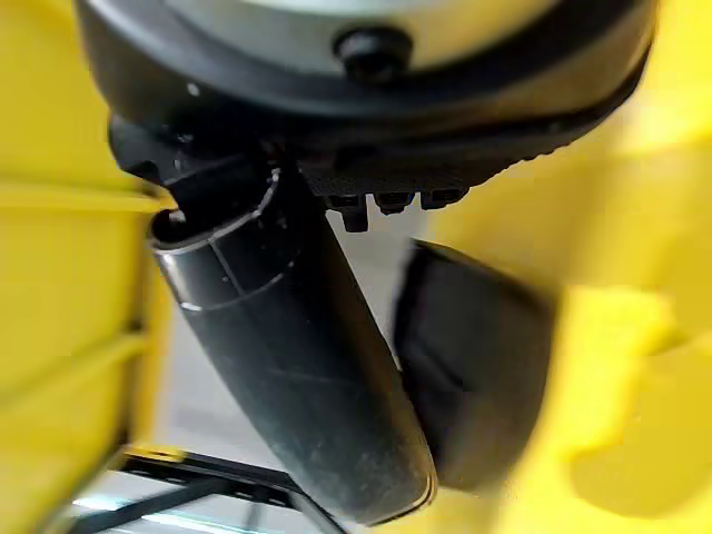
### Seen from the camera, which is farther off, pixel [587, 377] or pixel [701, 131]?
Pixel [587, 377].

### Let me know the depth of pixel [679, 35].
11.9 cm.

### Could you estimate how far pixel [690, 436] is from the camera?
9.9 cm.

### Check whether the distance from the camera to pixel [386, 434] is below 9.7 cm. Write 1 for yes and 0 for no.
1

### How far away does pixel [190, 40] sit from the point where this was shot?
4.2 cm.

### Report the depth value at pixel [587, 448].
13.2 cm.

